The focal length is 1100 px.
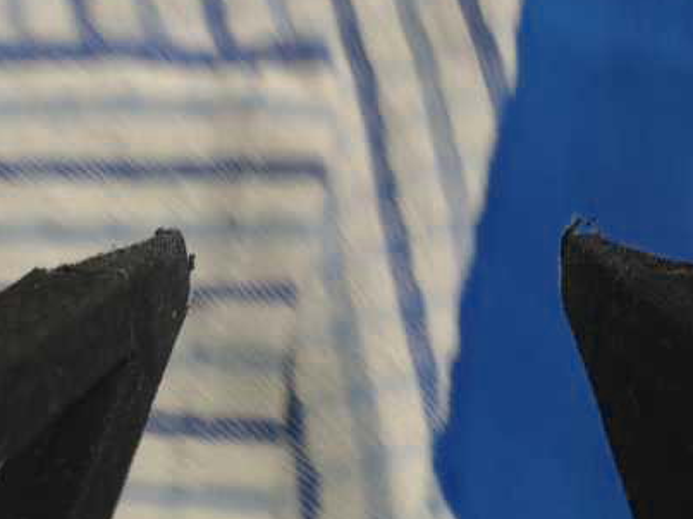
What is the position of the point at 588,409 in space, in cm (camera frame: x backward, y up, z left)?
(-22.3, -3.1, -4.9)

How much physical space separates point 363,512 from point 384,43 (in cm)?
9.9

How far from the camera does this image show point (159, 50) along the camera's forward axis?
0.234m

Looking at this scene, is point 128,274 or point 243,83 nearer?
point 128,274

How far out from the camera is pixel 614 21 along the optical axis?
0.782ft

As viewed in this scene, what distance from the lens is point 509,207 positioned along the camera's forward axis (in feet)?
0.752

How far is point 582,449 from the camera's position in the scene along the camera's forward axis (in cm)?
22.2

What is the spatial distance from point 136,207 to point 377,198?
0.164ft

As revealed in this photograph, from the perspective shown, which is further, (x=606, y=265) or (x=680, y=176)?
(x=680, y=176)

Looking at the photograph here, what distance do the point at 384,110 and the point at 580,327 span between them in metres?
0.091

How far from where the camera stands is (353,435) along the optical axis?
0.719ft

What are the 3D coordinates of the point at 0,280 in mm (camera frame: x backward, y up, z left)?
(-225, -4, 71)

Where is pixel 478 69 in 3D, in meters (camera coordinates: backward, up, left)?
(-0.235, 0.041, -0.029)

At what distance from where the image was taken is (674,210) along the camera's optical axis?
0.755 feet

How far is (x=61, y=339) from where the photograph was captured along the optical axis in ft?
0.389

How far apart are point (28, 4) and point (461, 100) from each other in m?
0.096

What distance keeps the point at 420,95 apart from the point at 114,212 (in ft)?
0.227

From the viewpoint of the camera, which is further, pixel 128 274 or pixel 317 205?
pixel 317 205

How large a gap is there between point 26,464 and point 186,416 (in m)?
0.085

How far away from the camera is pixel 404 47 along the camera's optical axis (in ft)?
0.773

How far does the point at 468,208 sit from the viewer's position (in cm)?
22.9
